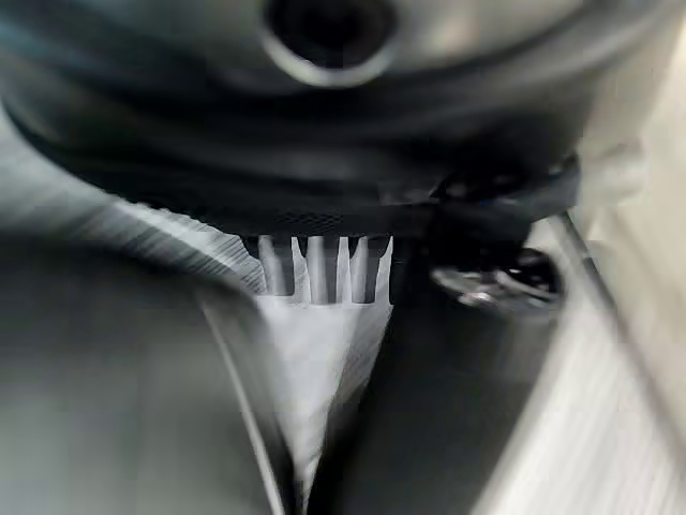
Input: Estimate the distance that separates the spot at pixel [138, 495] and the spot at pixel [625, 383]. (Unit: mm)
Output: about 215 millimeters
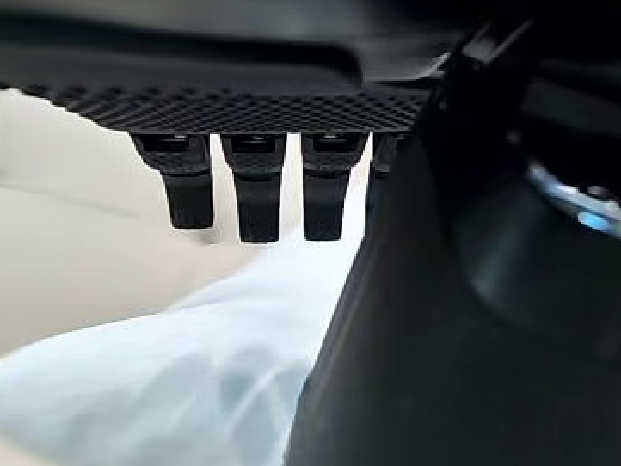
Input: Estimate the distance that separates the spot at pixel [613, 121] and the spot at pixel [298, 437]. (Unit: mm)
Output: about 69 millimeters
